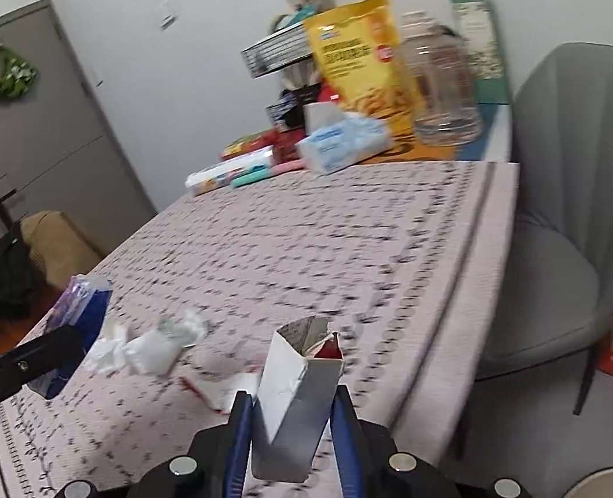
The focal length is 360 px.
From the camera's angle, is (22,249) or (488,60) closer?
(488,60)

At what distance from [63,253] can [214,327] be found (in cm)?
68.8

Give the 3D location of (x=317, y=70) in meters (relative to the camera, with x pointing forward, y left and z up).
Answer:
(0.830, -0.032, 0.461)

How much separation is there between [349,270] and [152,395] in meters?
0.209

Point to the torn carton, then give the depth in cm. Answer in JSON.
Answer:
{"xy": [298, 402], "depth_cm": 9.8}

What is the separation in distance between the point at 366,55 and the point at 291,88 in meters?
0.296

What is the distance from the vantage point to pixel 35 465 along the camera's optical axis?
222mm

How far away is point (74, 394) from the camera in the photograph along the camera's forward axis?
0.301 meters

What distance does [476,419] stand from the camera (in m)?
0.823

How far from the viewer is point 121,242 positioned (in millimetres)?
1833

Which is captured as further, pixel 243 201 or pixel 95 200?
pixel 95 200

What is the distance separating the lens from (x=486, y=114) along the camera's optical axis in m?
0.641

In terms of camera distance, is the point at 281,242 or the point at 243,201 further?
the point at 243,201

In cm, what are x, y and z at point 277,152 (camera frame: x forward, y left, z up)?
(70.1, 5.7, 19.7)

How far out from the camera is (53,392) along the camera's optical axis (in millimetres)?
142

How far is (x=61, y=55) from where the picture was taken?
4.637ft

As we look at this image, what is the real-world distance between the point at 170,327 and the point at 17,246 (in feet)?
2.560

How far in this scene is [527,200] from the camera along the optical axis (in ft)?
2.564
